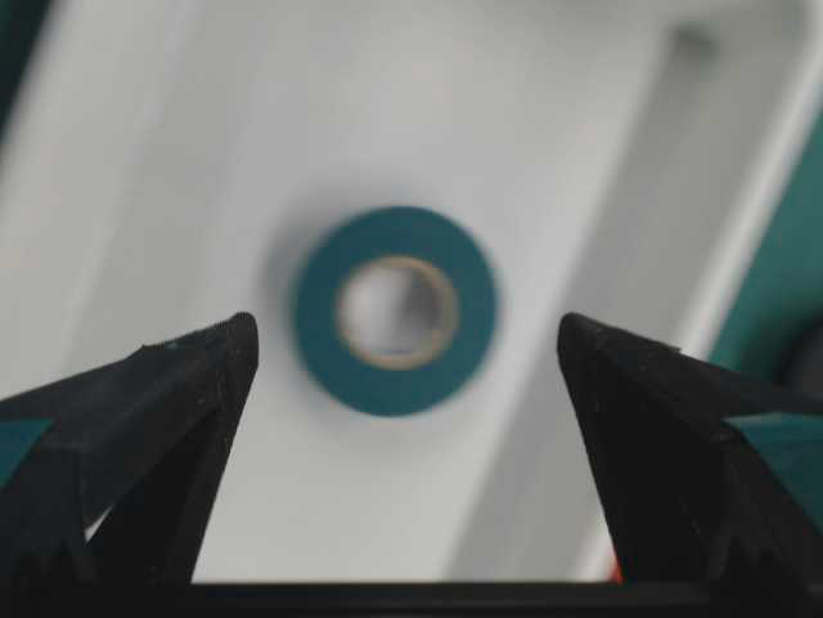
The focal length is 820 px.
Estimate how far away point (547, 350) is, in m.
0.298
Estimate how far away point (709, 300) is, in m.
0.256
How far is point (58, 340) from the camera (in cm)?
29.2
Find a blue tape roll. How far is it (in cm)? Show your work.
Location: (421, 234)
Edge pixels: (321, 383), (469, 236)
Size in pixels = √((469 − 321)² + (383 − 236)²) = 209 px
Real size ≈ 7.0 cm
Distance from the camera = focal length × real size ÷ size in pixels = 820 × 7.0 ÷ 209 = 27.5 cm
